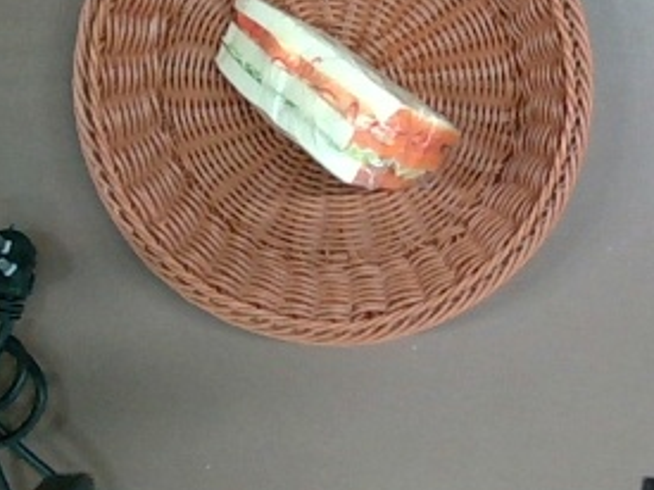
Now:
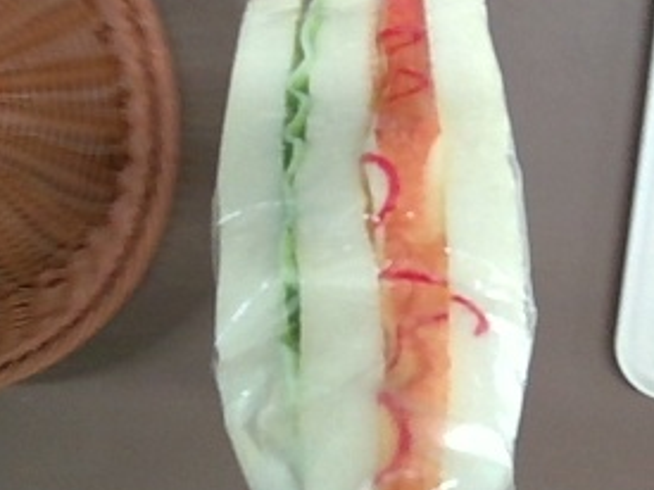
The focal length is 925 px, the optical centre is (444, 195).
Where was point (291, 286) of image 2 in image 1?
out of view
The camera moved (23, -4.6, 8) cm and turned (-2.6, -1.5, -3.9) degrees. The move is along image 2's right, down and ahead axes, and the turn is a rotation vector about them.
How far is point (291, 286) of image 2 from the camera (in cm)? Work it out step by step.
In image 1: out of view, so can't triangulate
Depth by eye ~ 12.5 cm
